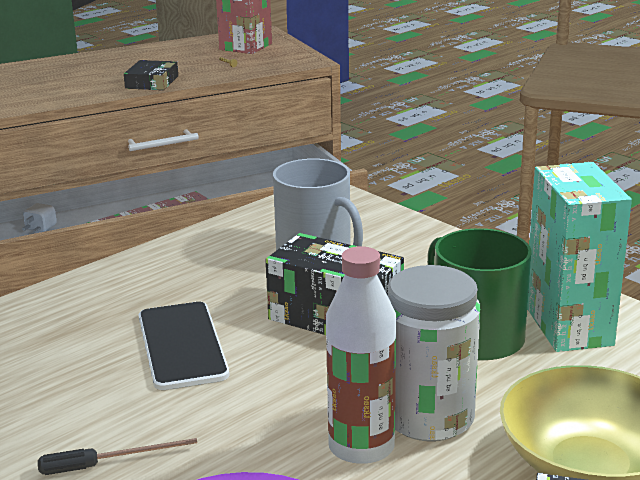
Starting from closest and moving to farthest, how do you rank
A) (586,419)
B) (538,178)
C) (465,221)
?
(586,419)
(538,178)
(465,221)

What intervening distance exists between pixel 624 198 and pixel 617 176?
2116mm

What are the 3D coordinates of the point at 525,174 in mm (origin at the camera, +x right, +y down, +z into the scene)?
(440, -140, 2352)

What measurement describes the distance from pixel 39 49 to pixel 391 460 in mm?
1907

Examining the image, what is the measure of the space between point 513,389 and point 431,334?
99 millimetres

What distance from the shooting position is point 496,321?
103.9 centimetres

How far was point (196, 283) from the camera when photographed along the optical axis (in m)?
1.21

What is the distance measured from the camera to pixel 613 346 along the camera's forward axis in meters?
1.07

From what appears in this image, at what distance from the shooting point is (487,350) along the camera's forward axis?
1052mm

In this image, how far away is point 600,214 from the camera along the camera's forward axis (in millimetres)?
1008

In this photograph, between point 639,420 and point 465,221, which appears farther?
point 465,221

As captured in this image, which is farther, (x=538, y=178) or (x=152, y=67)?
(x=152, y=67)

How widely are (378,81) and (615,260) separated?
9.440 feet

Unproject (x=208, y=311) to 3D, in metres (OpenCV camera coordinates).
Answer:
(-0.116, 0.074, 1.138)

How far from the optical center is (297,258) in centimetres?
110.1

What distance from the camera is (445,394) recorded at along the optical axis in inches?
36.06

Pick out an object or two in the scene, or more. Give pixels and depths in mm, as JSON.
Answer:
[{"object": "phone", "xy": [182, 346], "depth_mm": 1075}, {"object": "jar", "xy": [435, 351], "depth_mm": 896}]

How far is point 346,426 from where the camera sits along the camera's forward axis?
905mm
